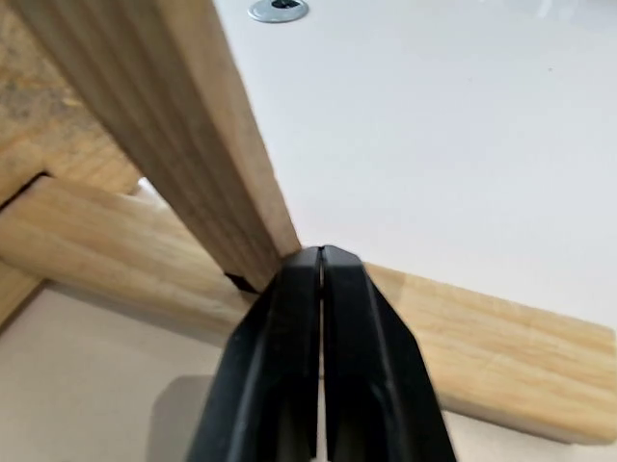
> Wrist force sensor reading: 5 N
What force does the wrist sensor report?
The wrist sensor reports a force of 5 N.
> How much farther off is pixel <86, 164> than pixel <471, 298>? Use cm. Just the number.
3.1
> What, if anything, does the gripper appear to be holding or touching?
The tips of the gripper appear to be at or against a wooden bar, although firm contact cannot be confirmed.
> The crossbar @ <145, 231> is how far from the camera? Use cm. Just the number.
12.1
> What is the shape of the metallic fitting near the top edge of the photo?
Round, like a disc
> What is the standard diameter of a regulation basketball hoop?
18 inches (about 46 cm)
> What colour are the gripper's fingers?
The gripper's fingers are black.
